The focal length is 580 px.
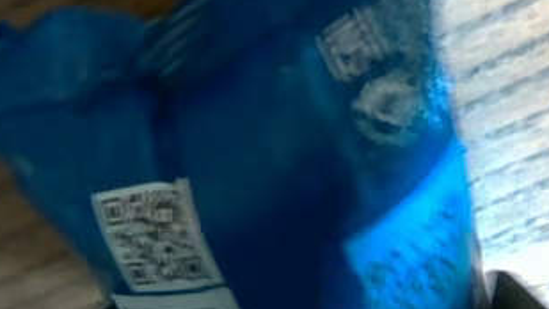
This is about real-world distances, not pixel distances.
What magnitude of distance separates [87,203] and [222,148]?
0.016 meters

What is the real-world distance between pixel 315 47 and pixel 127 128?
0.021 m

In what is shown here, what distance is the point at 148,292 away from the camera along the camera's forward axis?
66 millimetres

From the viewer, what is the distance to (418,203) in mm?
67

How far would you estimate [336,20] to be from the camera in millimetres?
61

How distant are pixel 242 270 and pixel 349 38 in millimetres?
27

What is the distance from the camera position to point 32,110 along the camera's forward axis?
0.066 metres

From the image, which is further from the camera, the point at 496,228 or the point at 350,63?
the point at 496,228

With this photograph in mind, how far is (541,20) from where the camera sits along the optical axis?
8.5 cm

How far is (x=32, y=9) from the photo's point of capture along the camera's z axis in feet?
0.264

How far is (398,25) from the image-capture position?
2.56 inches

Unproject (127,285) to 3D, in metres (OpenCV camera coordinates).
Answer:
(-0.016, 0.014, 0.067)

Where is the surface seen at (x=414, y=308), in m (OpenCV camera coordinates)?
(0.017, 0.018, 0.068)

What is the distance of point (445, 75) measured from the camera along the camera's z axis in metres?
0.089

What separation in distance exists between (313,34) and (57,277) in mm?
69

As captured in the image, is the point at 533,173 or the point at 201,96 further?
the point at 533,173

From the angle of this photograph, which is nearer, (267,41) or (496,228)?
(267,41)

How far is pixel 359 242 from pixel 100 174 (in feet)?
0.093

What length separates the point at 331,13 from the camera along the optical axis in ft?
0.199

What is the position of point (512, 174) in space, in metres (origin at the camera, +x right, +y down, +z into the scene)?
(0.042, 0.004, 0.099)
